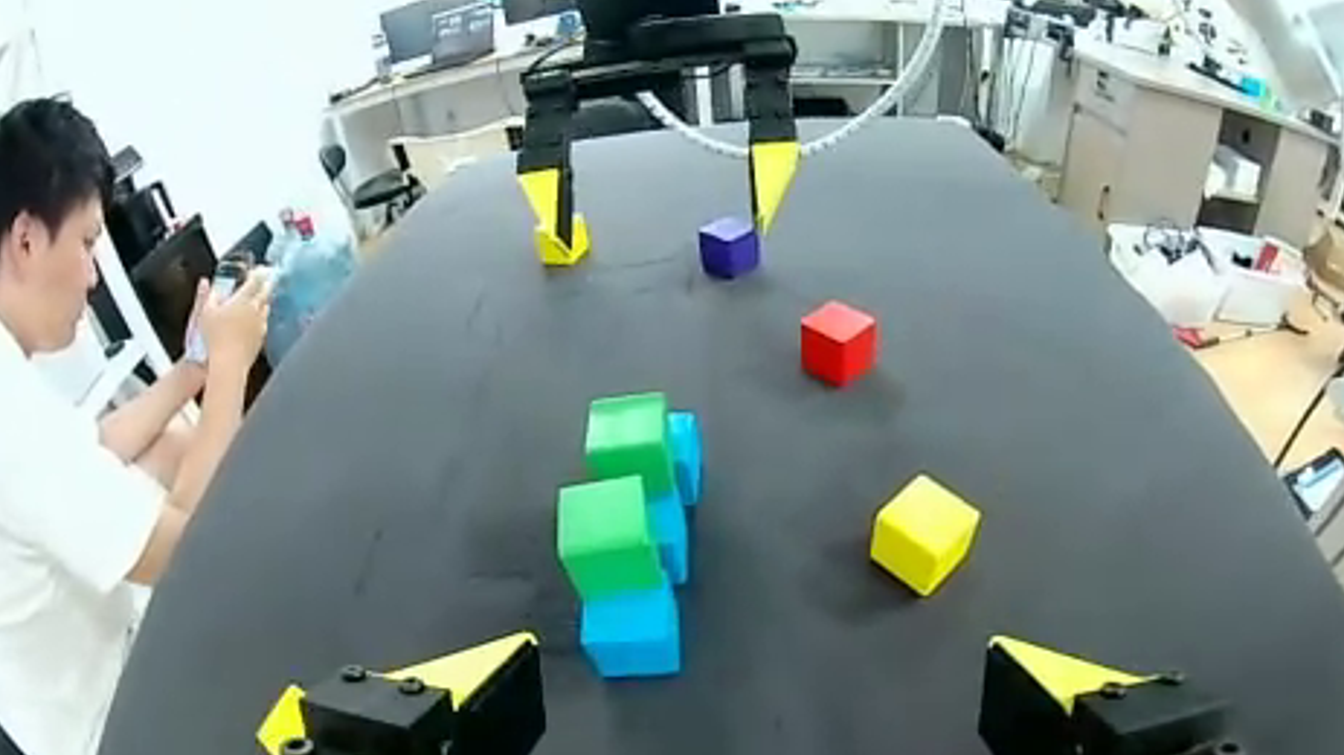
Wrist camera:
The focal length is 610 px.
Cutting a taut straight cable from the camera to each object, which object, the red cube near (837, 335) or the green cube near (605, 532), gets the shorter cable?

The green cube

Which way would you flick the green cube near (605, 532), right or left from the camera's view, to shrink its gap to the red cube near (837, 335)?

Right

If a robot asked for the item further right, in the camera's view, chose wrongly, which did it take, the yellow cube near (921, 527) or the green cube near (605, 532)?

The green cube

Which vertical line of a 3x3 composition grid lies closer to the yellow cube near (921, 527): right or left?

Right

